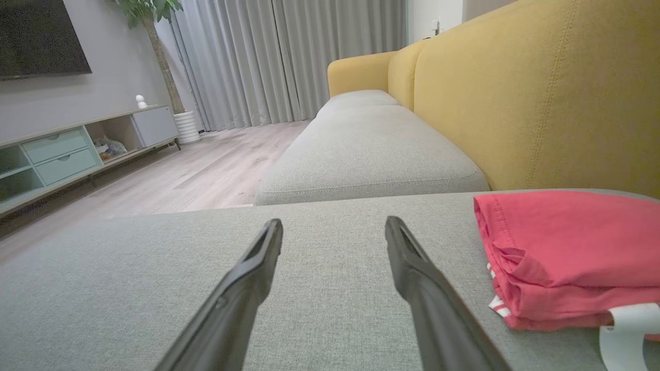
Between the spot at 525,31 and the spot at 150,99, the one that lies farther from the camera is the spot at 150,99.
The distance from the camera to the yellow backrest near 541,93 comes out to forty-three centimetres.
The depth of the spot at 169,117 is two hundred sixty centimetres.
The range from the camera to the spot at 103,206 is one hundred fifty-eight centimetres.
